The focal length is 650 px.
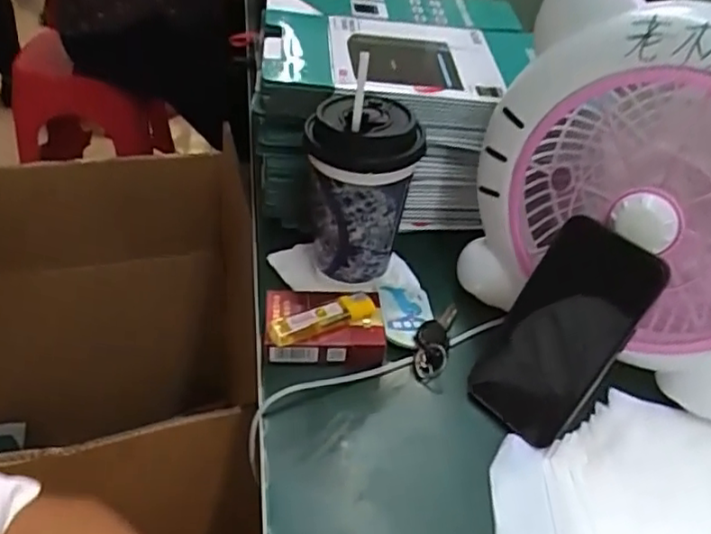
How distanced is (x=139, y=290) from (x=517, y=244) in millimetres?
624

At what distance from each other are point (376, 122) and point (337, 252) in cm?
10.7

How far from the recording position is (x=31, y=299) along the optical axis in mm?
928

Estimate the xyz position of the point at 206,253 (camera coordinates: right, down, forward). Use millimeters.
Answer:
(-204, -19, 889)

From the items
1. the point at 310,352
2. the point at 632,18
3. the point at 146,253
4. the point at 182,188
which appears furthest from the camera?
the point at 146,253

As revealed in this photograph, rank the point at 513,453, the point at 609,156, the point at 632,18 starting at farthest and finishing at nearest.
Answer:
the point at 609,156
the point at 513,453
the point at 632,18

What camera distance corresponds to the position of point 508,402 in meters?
0.448

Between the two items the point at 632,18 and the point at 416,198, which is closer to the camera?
the point at 632,18

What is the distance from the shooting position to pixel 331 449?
0.423 metres

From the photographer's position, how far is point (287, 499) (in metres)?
0.398

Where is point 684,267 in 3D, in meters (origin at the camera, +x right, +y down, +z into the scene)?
(0.253, 0.000, 0.498)

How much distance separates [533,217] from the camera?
51.5 cm

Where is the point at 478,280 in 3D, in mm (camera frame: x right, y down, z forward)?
(101, 11, 532)

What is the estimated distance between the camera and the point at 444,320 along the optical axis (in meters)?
0.506

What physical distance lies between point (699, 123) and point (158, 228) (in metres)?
0.640

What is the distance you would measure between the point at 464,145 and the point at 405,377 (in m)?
0.198

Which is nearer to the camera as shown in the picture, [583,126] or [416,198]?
[583,126]

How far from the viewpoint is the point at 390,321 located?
48.9cm

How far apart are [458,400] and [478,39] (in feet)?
1.033

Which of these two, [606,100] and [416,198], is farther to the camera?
[416,198]

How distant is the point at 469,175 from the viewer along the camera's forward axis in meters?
0.547

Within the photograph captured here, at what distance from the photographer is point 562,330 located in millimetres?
425

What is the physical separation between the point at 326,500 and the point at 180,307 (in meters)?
0.633
